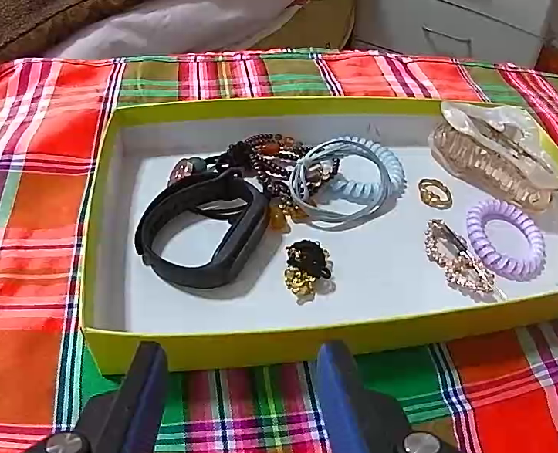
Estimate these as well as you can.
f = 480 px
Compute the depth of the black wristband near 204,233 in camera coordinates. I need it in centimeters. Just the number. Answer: 24
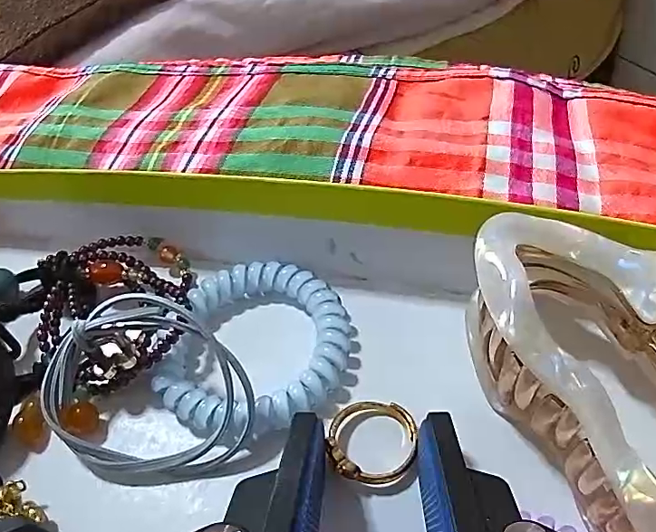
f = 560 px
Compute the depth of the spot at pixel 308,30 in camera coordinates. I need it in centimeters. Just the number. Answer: 45
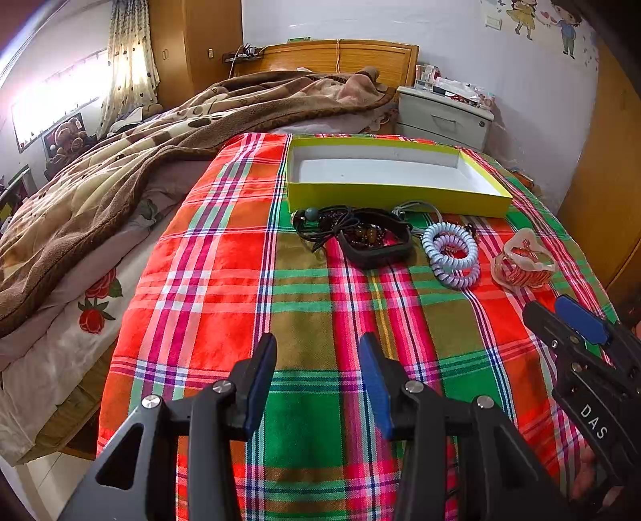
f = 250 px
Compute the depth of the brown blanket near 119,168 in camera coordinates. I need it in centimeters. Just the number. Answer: 47
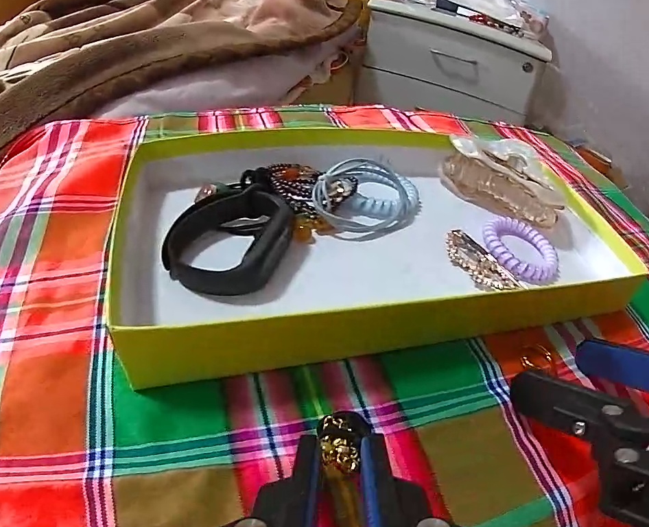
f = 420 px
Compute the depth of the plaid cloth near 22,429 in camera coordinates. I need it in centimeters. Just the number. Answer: 12
